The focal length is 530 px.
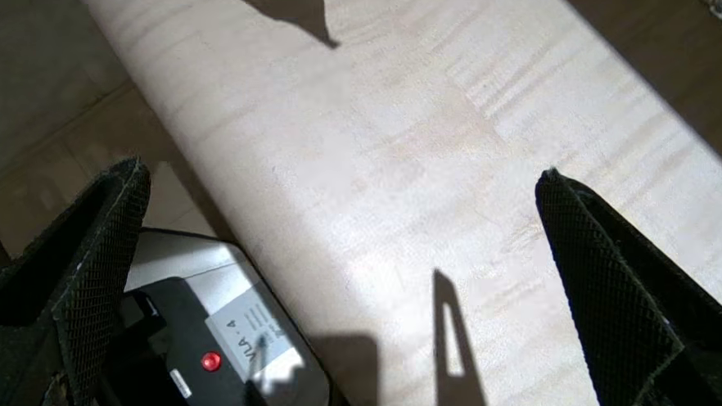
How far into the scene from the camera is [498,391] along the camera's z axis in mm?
241

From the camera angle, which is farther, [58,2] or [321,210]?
[58,2]

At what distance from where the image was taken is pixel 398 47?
0.280 metres

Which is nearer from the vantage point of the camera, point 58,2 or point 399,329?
point 399,329

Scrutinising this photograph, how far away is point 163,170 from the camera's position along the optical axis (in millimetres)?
1057

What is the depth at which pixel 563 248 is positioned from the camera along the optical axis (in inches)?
4.38

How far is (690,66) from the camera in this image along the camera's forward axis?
0.289m

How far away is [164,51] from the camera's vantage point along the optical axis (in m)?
0.270

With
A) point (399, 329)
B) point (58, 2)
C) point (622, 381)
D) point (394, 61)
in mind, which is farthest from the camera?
point (58, 2)

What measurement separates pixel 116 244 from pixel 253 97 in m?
0.186

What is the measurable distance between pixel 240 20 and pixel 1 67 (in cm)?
113.5

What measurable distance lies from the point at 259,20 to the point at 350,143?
8.5cm

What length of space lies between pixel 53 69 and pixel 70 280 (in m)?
1.256

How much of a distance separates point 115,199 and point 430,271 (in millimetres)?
180

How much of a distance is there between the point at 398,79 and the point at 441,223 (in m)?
0.078

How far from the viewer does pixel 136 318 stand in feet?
2.499

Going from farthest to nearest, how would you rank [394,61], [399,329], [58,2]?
[58,2] → [394,61] → [399,329]

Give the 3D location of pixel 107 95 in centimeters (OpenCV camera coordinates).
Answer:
(-55.5, -23.6, 109.3)

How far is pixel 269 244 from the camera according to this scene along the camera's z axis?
259mm

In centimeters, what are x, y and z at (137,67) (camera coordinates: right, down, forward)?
(-12.3, -7.5, 27.7)

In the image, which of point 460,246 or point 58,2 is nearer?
point 460,246

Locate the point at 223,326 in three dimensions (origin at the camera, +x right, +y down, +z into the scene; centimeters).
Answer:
(-19.6, 17.6, 73.6)

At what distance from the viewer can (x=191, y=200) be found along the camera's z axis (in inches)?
41.08
